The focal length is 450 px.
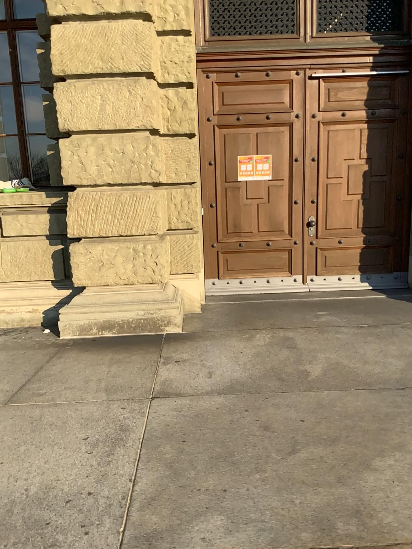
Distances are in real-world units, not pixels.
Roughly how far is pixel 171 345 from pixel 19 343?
1.48 meters

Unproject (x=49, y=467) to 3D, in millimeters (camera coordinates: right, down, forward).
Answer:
(-842, 1077, 2457)

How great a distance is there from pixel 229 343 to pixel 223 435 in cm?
156

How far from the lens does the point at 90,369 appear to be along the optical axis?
12.2ft

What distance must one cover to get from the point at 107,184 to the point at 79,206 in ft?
1.17

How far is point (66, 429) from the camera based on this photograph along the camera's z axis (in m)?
2.83

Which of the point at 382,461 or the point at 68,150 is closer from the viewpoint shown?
the point at 382,461

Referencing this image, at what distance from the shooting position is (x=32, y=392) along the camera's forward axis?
10.9 feet

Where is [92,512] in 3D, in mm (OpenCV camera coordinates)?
(-525, 1136, 2113)

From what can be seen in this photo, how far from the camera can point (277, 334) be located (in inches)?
172

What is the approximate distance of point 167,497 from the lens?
2.19m

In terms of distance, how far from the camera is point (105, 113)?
4.30 metres

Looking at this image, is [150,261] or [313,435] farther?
[150,261]

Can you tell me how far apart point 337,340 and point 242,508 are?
7.47 feet

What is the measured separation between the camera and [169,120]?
15.7ft

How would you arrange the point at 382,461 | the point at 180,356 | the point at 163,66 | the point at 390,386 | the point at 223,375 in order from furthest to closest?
the point at 163,66
the point at 180,356
the point at 223,375
the point at 390,386
the point at 382,461

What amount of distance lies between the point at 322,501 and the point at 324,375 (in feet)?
4.53

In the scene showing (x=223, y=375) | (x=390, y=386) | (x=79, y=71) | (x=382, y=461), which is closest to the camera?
(x=382, y=461)

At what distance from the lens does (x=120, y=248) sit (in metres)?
4.56

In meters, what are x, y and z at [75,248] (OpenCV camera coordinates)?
(-1.31, -0.20, 4.59)

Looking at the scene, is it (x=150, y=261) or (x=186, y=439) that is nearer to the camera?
(x=186, y=439)

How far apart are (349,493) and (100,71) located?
3.94m

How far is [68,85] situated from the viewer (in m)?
4.25
